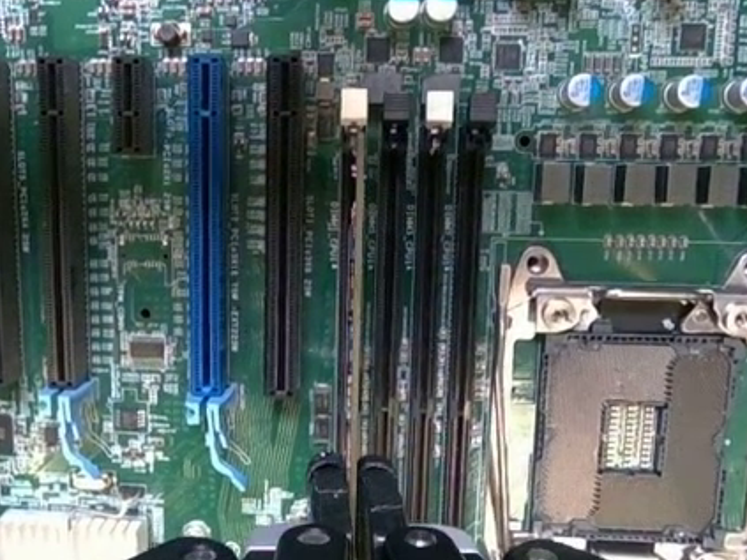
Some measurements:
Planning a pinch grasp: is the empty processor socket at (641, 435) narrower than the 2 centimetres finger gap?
No.
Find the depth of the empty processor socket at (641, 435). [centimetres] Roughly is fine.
Roughly 19 centimetres.
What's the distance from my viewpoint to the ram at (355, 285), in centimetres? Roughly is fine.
Roughly 19 centimetres.
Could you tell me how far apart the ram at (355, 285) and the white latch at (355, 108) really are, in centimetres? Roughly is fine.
Roughly 5 centimetres.
